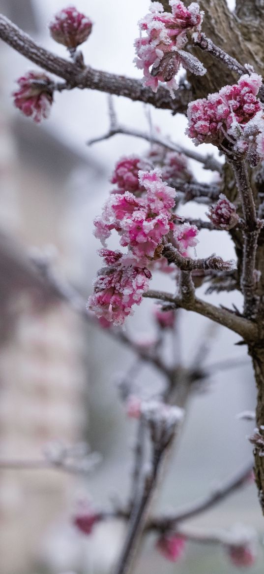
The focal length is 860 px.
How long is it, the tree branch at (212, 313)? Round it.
Approx. 2 inches.
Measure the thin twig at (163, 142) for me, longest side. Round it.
Approx. 3 inches.
